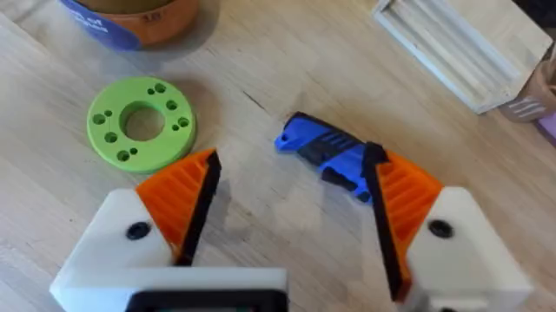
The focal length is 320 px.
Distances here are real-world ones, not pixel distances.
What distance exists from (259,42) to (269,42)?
0.012 m

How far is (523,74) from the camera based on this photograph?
0.377 metres

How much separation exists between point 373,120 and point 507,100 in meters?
0.160

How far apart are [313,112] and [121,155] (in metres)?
0.196

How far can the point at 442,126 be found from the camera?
38.9 cm

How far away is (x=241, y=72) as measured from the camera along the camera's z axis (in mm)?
347

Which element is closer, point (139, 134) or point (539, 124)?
point (139, 134)

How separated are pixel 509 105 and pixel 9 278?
1.783 feet

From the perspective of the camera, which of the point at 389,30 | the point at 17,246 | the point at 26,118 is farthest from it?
the point at 389,30

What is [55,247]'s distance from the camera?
10.22 inches

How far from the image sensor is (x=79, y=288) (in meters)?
0.096

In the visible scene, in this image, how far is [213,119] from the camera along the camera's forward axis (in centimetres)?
32.3

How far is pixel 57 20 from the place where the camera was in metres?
0.315

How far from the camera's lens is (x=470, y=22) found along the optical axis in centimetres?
38.0

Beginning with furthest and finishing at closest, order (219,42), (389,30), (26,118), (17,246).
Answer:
(389,30), (219,42), (26,118), (17,246)

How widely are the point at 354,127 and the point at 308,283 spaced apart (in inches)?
6.81

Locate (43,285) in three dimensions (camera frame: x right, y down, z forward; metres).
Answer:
(-0.189, 0.106, 0.250)

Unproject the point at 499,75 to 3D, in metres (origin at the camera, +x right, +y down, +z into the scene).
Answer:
(0.258, -0.090, 0.375)

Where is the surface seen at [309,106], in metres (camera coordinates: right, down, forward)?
(0.031, -0.051, 0.354)

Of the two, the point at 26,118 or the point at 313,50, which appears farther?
the point at 313,50

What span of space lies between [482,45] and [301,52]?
21.4 cm

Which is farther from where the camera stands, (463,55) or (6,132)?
(463,55)

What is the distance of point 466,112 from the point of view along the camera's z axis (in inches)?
15.90
